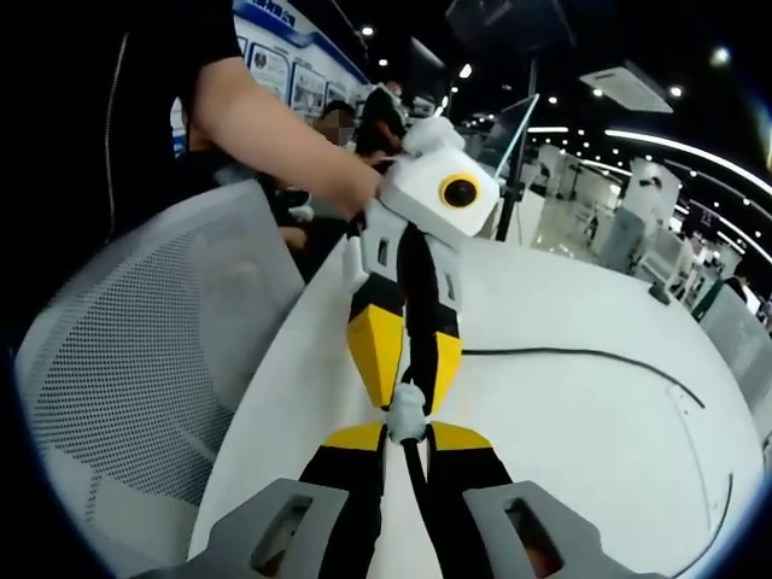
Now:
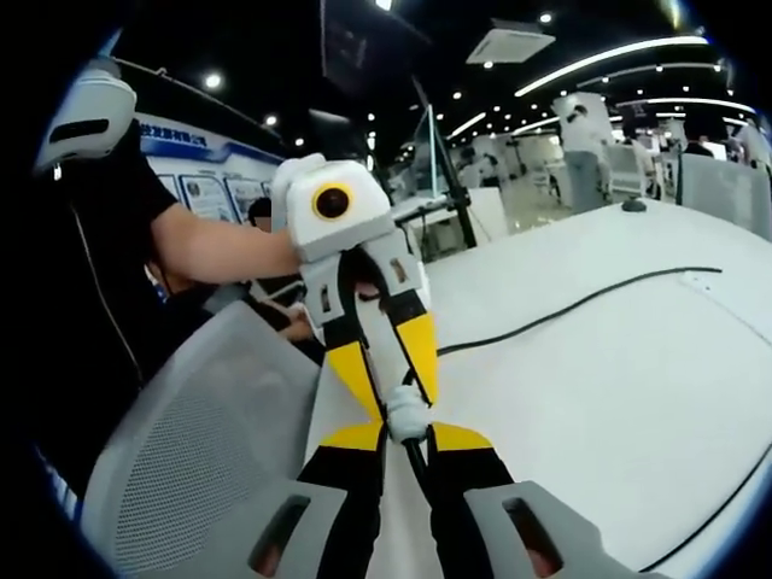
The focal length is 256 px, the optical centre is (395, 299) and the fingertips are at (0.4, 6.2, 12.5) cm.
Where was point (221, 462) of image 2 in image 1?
[166, 340]
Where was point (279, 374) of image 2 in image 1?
[258, 269]
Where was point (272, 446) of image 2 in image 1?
[222, 338]
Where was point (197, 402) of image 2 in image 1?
[163, 272]
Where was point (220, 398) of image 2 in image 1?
[188, 275]
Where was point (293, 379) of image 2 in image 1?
[271, 283]
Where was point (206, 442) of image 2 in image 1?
[158, 316]
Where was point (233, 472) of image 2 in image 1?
[176, 352]
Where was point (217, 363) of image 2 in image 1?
[201, 238]
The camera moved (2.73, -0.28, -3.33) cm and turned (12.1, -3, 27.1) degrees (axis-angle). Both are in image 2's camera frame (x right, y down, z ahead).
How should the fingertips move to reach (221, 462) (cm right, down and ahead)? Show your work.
Match in image 1: (166, 340)
Lens distortion: too large to triangulate
Depth: about 16.8 cm
Right of the camera: about -17.1 cm
Down from the camera: about 16.0 cm
From the fingertips = (right, down, depth) - fingertips = (-17.1, 16.0, 16.8) - (0.4, 6.2, 12.5) = (-17.5, 9.8, 4.3) cm
Between the fingers? no
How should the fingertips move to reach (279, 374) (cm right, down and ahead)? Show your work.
Match in image 1: (258, 269)
Lens distortion: too large to triangulate
Depth: about 31.3 cm
Right of the camera: about -15.9 cm
Down from the camera: about 10.3 cm
From the fingertips = (right, down, depth) - fingertips = (-15.9, 10.3, 31.3) - (0.4, 6.2, 12.5) = (-16.3, 4.1, 18.8) cm
Between the fingers? no
